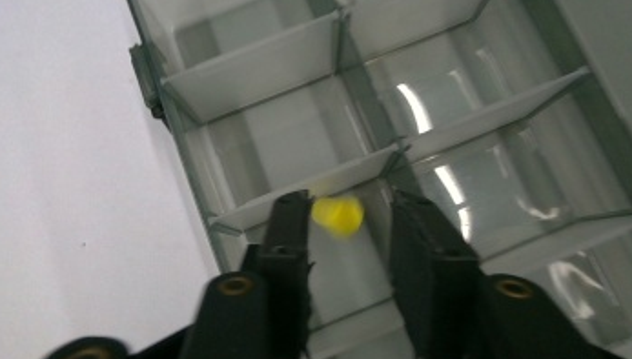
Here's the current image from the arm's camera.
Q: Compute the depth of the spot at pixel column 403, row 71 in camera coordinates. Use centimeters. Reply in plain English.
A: Roughly 17.0 centimeters.
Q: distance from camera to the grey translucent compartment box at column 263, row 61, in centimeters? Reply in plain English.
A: Its depth is about 13.8 centimeters.
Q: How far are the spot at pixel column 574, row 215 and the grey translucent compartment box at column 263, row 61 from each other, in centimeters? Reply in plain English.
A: Estimated: 13.3 centimeters.
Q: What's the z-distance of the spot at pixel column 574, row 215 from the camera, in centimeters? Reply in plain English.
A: About 15.6 centimeters.
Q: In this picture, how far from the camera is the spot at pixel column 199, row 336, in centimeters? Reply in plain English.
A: Depth: 5.6 centimeters.
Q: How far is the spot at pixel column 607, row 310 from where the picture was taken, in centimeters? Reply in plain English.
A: Roughly 14.9 centimeters from the viewpoint.
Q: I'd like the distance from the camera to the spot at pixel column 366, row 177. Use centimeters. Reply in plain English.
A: I'd say 15.3 centimeters.
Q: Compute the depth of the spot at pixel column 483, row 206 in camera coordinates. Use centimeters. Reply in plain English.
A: 15.9 centimeters, roughly.
